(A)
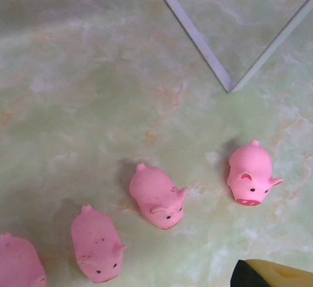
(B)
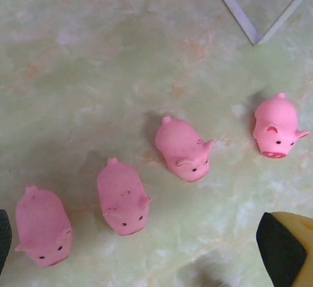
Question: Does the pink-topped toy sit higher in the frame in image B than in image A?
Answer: Yes.

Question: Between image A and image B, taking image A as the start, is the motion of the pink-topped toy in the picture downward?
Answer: No.

